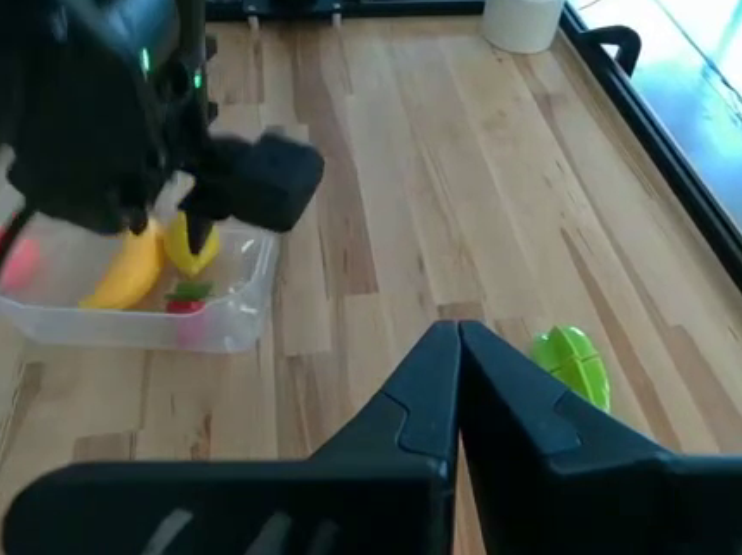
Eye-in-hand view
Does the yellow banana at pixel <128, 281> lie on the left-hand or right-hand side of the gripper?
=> left
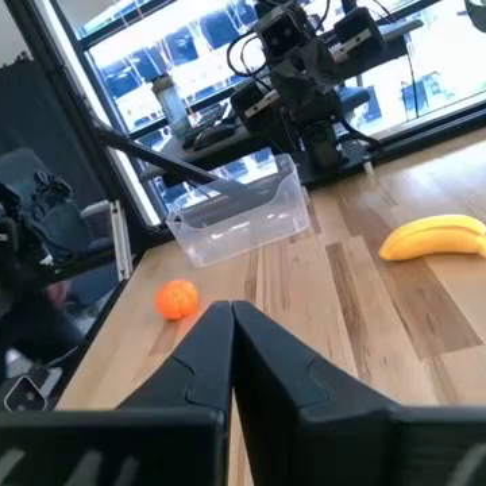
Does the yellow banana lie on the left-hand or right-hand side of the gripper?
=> right
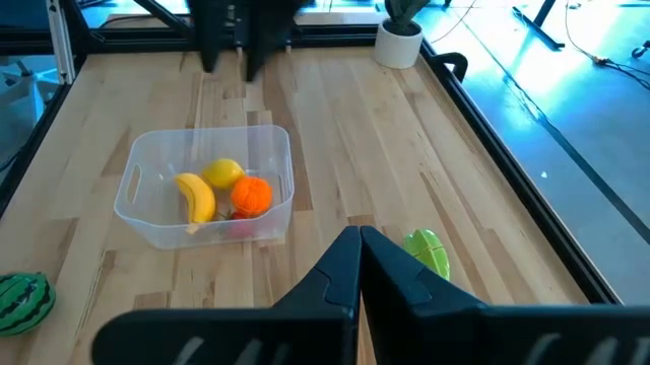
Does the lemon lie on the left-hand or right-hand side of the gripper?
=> left
